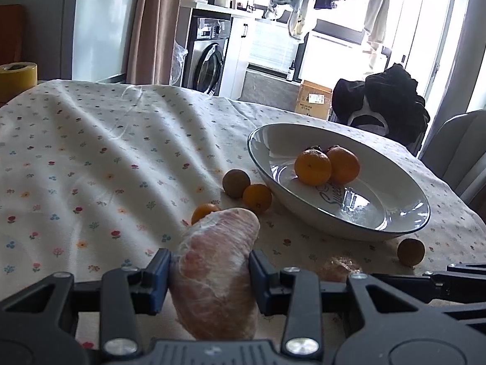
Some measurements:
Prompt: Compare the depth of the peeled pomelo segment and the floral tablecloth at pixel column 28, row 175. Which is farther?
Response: floral tablecloth

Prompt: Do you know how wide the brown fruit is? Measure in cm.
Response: 2.2

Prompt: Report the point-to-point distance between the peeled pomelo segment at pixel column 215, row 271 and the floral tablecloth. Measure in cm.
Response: 21.3

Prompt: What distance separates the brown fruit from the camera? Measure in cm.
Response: 27.7

